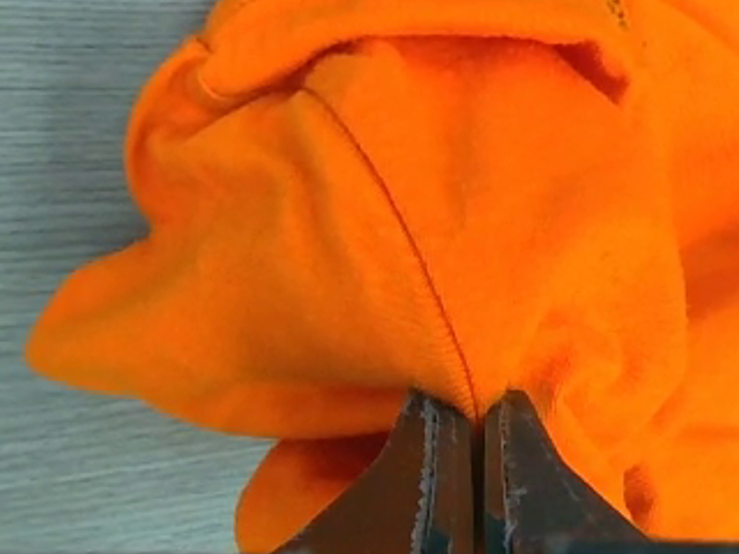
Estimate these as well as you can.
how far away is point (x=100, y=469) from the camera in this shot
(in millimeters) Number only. 236
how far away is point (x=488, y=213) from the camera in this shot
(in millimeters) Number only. 142
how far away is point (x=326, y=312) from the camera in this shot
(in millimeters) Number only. 143
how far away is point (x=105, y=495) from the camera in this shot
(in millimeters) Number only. 236
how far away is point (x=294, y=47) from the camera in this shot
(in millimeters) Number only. 169
